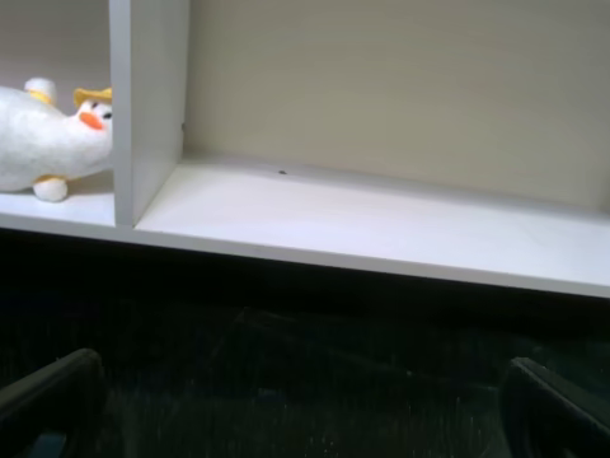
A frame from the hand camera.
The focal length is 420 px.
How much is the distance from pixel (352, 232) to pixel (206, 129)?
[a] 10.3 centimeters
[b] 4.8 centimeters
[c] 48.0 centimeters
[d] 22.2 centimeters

[d] 22.2 centimeters

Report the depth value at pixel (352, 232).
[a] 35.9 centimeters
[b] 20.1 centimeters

[a] 35.9 centimeters

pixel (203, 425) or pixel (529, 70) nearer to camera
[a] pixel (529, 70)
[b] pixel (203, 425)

[b] pixel (203, 425)

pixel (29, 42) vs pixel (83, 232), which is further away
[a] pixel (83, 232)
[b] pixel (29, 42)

[b] pixel (29, 42)

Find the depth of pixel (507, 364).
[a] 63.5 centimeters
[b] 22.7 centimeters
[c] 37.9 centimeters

[c] 37.9 centimeters

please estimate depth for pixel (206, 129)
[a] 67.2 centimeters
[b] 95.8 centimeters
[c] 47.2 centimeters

[c] 47.2 centimeters

